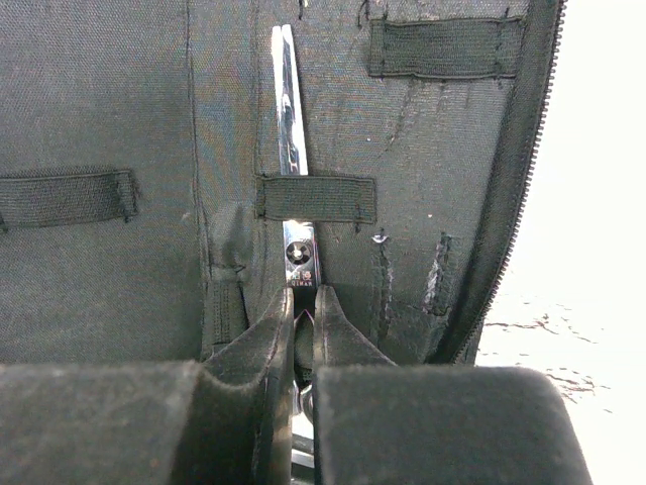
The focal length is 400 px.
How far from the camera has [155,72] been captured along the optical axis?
0.431ft

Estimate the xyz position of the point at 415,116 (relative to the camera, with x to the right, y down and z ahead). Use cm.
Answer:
(2.8, -4.0, 12.3)

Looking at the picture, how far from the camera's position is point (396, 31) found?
0.116 meters

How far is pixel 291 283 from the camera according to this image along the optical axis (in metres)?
0.144

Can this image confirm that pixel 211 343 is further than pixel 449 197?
Yes

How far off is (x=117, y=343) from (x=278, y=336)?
0.330ft

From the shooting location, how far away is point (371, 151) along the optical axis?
129mm

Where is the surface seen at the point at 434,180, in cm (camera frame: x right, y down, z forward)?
(3.5, -2.1, 12.9)

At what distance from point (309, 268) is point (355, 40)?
0.075 m

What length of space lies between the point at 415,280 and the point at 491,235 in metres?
0.029

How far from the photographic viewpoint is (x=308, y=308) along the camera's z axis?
0.117 m

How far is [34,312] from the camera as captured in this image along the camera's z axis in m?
0.151

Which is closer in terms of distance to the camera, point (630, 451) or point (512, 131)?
point (512, 131)

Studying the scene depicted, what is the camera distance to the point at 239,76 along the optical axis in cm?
12.8

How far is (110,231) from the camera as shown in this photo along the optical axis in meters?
0.147

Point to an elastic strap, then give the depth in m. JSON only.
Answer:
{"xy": [315, 198], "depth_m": 0.136}
